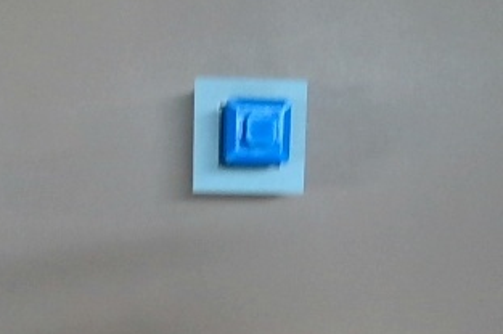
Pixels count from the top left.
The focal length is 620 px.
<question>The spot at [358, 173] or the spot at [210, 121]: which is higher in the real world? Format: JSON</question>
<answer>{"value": "spot at [210, 121]"}</answer>
